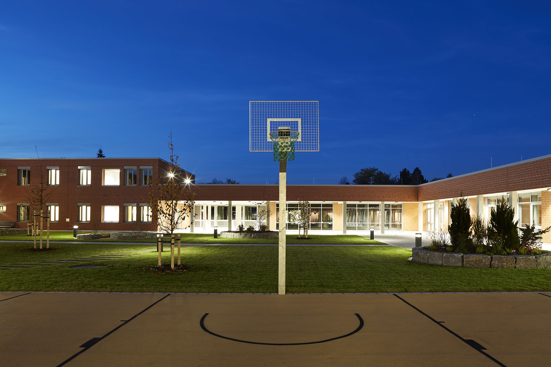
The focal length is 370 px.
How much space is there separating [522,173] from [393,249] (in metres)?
8.28

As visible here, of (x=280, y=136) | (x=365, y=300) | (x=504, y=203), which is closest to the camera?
(x=365, y=300)

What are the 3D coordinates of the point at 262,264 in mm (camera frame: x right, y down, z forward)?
(-414, 2641, 12180)

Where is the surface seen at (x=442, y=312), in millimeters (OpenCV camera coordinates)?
(2856, 2205, 6379)

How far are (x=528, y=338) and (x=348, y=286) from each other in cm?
380

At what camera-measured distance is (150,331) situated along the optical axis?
5312 mm

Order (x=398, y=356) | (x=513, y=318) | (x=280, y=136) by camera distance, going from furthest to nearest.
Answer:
(x=280, y=136) → (x=513, y=318) → (x=398, y=356)

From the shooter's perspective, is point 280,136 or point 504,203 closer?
point 280,136

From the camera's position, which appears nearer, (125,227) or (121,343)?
(121,343)

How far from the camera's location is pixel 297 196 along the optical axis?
1251 inches

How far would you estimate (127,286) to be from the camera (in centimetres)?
833

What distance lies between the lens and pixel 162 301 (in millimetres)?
6977

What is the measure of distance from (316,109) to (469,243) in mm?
7281

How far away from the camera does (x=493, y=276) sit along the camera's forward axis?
9.94 meters

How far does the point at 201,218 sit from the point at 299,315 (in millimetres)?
30703

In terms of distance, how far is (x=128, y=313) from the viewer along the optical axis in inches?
244

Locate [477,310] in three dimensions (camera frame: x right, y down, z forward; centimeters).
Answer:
(352, 221, 648)

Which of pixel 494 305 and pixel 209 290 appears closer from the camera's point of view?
pixel 494 305

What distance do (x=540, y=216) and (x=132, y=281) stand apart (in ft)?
69.7

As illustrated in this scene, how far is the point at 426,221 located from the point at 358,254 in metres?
19.9

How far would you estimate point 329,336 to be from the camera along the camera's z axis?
516 cm

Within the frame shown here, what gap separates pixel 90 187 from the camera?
32469 mm

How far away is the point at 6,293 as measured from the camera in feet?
25.1
